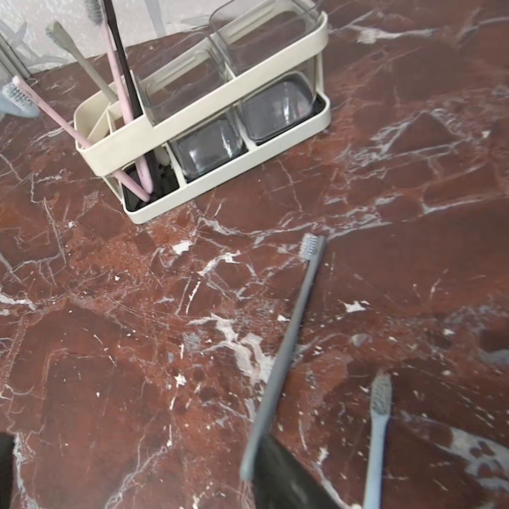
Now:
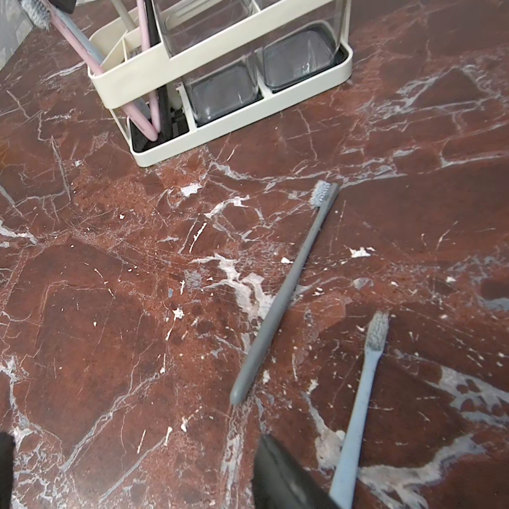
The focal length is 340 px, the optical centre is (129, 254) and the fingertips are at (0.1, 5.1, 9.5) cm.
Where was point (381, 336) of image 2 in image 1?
[385, 399]
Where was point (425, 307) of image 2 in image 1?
[426, 363]
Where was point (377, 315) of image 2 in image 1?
[379, 375]
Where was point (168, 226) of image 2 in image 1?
[163, 286]
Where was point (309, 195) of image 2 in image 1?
[298, 249]
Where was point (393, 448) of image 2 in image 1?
out of view
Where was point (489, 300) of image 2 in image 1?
[490, 352]
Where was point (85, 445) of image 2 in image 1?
out of view
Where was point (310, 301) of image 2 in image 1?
[310, 360]
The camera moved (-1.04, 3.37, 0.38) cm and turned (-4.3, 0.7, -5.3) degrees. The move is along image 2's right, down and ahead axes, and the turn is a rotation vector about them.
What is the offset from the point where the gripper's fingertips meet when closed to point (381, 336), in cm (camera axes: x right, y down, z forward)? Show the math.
In image 1: (385, 399)
Lens distortion: small
Corrected for the turn = (385, 399) rotated by (4.3, -0.7, 5.3) degrees = (358, 390)
Parallax in y = 390 - 336 = 54 px
Pixels from centre = 390 - 254 = 136 px
Depth = (focal length · move down - pixels from centre · move ahead) / parallax = (340 · 3.37 - 136 · 0.38) / 54 = (1145.8 - 51.68) / 54 = 1094.12 / 54 = 20.3 cm
Right of the camera ≈ 15.1 cm
Down from the camera ≈ 4.6 cm
From the fingertips = (right, down, depth) - fingertips = (15.1, 4.6, 20.3) - (0.1, 5.1, 9.5) = (15.0, -0.5, 10.8) cm
Between the fingers? no
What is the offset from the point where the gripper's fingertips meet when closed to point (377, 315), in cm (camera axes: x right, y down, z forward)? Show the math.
In image 1: (379, 375)
Lens distortion: small
Corrected for the turn = (379, 375) rotated by (4.3, -0.7, 5.3) degrees = (356, 367)
Parallax in y = 367 - 315 = 52 px
Pixels from centre = 367 - 254 = 113 px
Depth = (focal length · move down - pixels from centre · move ahead) / parallax = (340 · 3.37 - 113 · 0.38) / 52 = (1145.8 - 42.94) / 52 = 1102.86 / 52 = 21.2 cm
Right of the camera ≈ 15.5 cm
Down from the camera ≈ 3.6 cm
From the fingertips = (right, down, depth) - fingertips = (15.5, 3.6, 21.2) - (0.1, 5.1, 9.5) = (15.4, -1.5, 11.7) cm
Between the fingers? no
